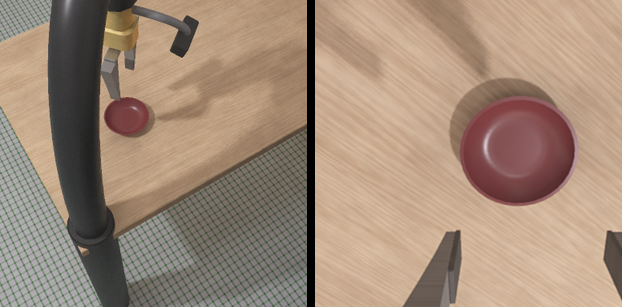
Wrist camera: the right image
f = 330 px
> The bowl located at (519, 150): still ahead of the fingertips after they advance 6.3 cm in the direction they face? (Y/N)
Y
